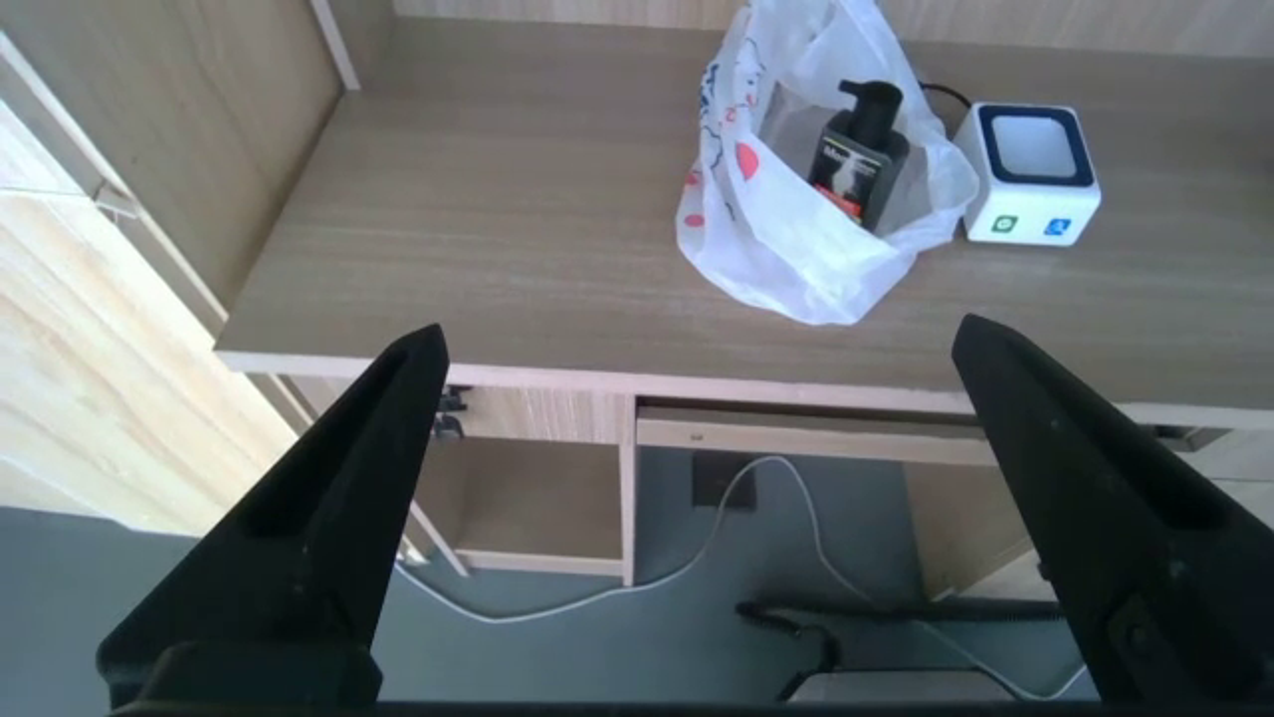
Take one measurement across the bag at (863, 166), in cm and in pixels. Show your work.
True size: about 21.5 cm
Opposite edges: (699, 135), (977, 188)
Size in the image = sqrt((977 - 699)^2 + (188 - 135)^2) = 283 px
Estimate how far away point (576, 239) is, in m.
0.551
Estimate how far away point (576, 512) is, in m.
1.026
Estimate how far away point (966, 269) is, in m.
0.545
